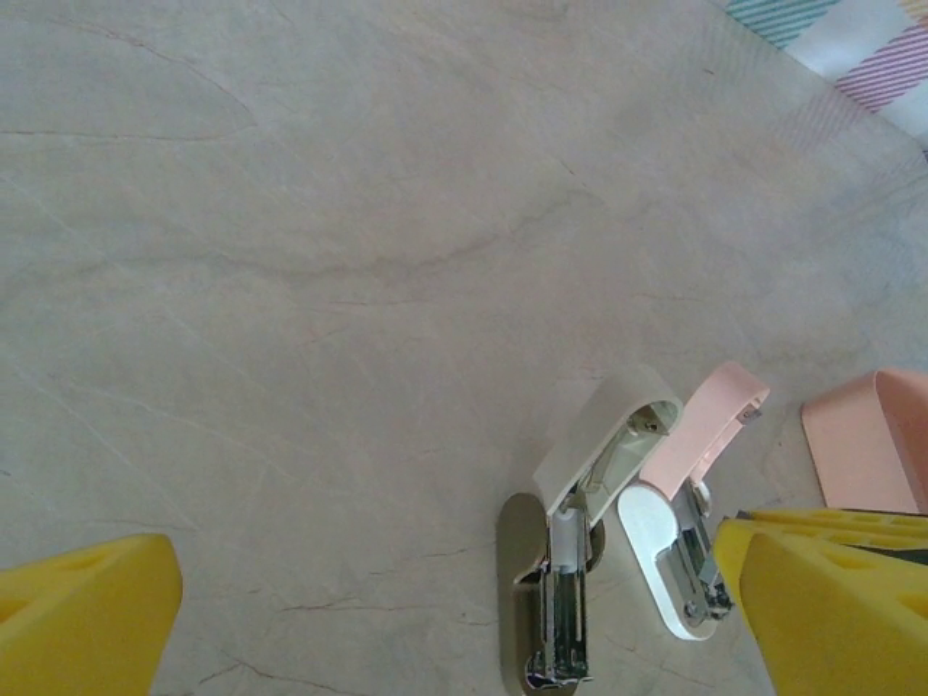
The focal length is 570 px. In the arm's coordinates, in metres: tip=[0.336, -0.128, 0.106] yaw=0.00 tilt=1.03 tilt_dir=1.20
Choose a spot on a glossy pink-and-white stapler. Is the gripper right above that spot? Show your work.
Glossy pink-and-white stapler: at (664, 503)
Where the gripper would land: (296, 596)
Gap right in the image: about 0.126 m
Gap up in the image: about 0.034 m
Image right, in the arm's axes = (cos(yaw), sin(yaw)) = (cos(0.00), sin(0.00)) = (1.000, 0.000)
Image up, in the arm's axes = (-sin(yaw), cos(yaw)) = (0.000, 1.000)
Move = gap right * image right + gap up * image up = 0.126 * (1.000, 0.000) + 0.034 * (0.000, 1.000) = (0.126, 0.034) m
Target = tip + move = (0.336, -0.128) + (0.126, 0.034) = (0.462, -0.094) m
Distance to move = sqrt(0.126^2 + 0.034^2) = 0.131 m
Lined up (within 0.02 m)? 0.131 >= 0.02, so no
